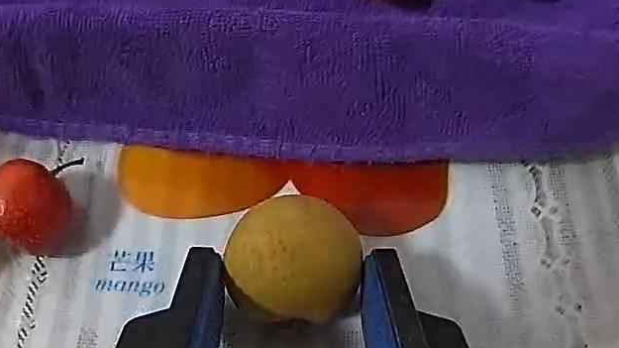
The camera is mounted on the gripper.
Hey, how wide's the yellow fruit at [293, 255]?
26 mm
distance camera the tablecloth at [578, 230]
131 mm
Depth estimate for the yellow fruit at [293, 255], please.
109 mm
